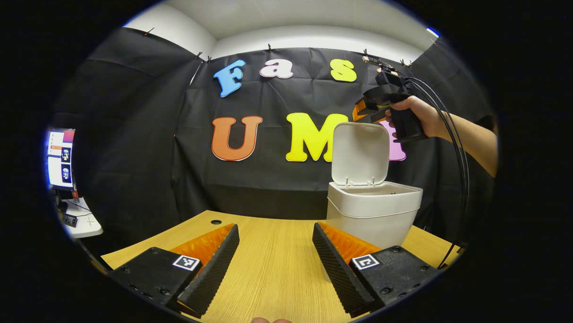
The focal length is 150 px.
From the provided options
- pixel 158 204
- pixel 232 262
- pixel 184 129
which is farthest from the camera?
pixel 184 129

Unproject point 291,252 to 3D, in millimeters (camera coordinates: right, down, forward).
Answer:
(23, 345, 424)

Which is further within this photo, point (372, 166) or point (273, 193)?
point (273, 193)

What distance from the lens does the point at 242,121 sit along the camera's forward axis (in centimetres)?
84.9

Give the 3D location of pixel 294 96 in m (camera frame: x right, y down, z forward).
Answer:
(0.056, -0.457, 0.864)

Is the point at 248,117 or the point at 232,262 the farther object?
the point at 248,117

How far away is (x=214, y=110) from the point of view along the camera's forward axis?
34.17 inches

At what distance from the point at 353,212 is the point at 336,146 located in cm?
24.7

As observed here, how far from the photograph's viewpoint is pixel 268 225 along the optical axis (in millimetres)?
640

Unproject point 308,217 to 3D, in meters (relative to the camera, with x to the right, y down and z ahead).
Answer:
(0.121, 0.337, 0.755)

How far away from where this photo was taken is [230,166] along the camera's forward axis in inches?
31.86

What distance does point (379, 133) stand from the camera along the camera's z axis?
0.398 m

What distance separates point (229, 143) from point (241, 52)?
0.914 metres

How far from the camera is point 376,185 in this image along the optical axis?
0.409 m

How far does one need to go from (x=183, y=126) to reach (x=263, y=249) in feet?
2.966

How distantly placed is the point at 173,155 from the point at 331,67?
1.275 m

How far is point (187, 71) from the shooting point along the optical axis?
769 mm

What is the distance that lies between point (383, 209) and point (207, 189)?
0.865 m

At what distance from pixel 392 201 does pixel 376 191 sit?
0.683ft

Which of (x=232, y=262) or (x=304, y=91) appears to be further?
(x=304, y=91)

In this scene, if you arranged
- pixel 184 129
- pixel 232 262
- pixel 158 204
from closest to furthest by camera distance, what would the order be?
pixel 232 262, pixel 158 204, pixel 184 129

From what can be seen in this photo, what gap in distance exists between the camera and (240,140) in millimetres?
834

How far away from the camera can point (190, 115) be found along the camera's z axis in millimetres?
806
